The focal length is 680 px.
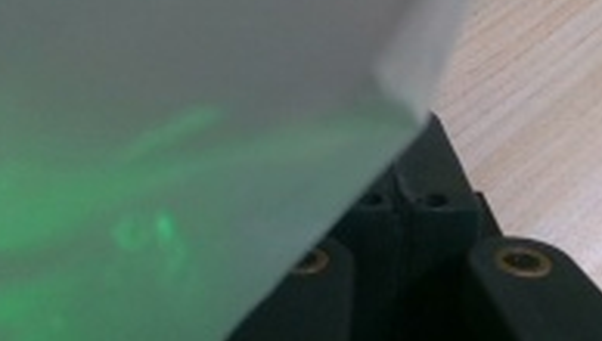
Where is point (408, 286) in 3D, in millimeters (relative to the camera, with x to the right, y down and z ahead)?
(13, 14, 80)

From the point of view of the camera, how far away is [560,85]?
0.134 m

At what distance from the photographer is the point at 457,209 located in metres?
0.077

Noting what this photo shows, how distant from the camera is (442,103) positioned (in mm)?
129

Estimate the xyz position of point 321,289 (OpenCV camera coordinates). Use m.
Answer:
(0.002, 0.012, 0.069)

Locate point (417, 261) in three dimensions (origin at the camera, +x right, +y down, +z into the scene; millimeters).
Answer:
(14, 11, 79)

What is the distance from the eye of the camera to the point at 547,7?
0.466 feet

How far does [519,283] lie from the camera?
0.068m

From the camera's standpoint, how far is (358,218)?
0.256 ft

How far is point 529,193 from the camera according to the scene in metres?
0.124

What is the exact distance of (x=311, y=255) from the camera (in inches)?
2.96

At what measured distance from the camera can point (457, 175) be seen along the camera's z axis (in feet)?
0.277
